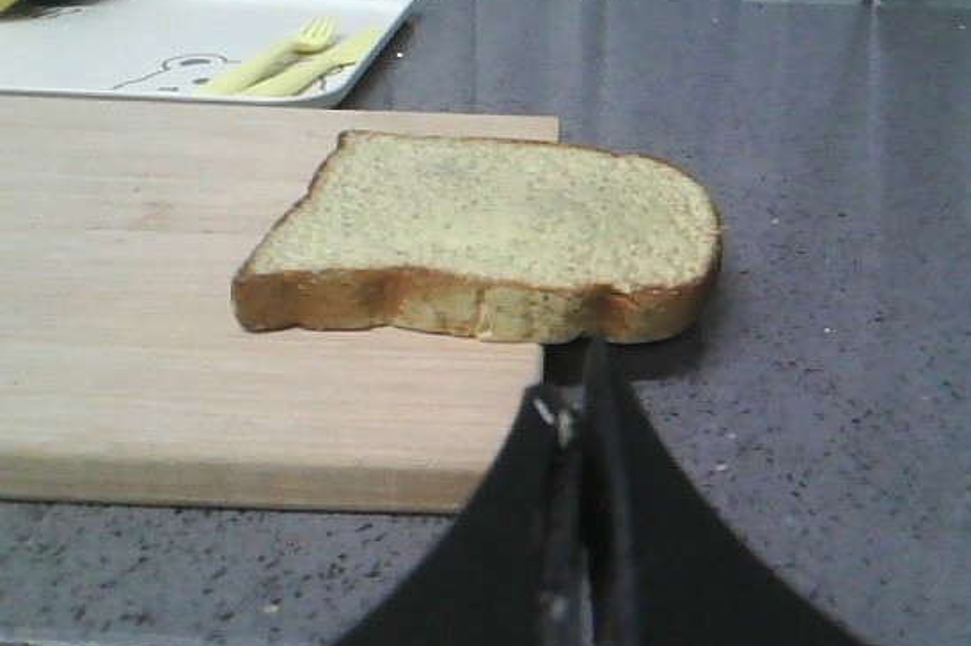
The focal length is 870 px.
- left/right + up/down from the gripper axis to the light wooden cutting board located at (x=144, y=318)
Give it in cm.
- left: 12.6 centimetres; down: 5.0 centimetres
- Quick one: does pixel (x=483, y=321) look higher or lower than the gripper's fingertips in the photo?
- higher
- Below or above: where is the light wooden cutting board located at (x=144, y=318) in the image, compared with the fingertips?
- above
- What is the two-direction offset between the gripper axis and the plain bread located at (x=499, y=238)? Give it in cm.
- left: 2.4 centimetres; down: 3.5 centimetres
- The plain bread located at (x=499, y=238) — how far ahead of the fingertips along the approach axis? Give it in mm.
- 157 millimetres
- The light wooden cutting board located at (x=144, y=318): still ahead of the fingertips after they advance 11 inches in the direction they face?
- no
